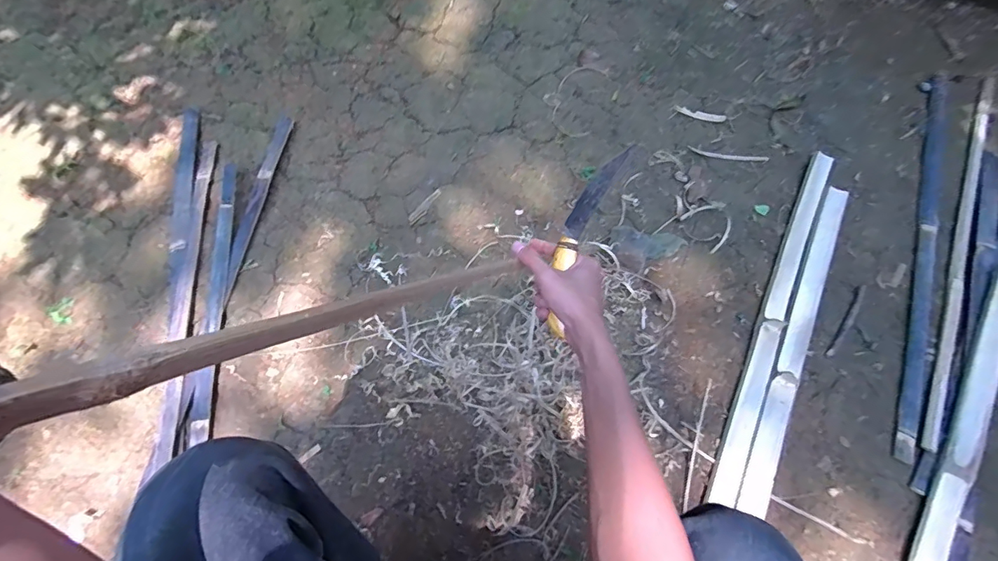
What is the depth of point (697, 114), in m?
1.011
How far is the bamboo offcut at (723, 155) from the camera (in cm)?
97.1
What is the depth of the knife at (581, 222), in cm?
50.1
